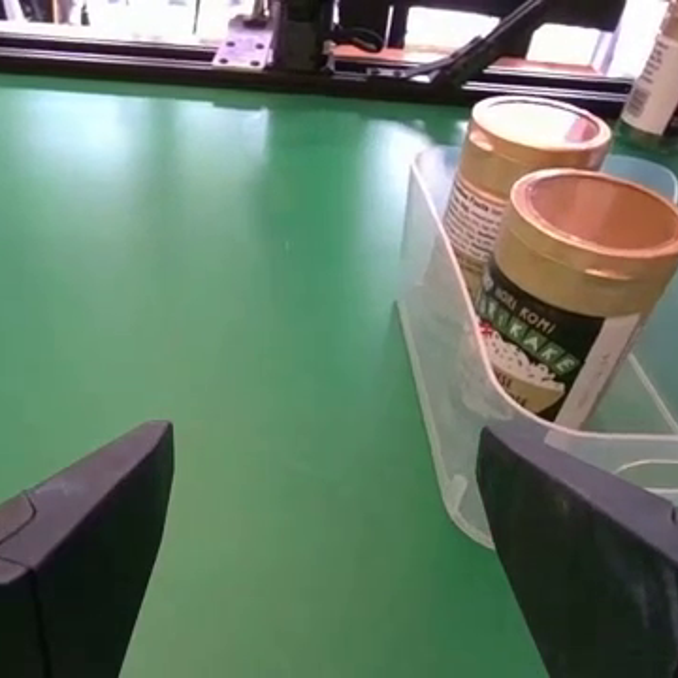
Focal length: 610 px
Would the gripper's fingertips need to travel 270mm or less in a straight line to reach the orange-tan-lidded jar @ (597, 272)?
Yes.
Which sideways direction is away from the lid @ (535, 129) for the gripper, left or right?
Left.
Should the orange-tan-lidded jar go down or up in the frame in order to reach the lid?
Up.
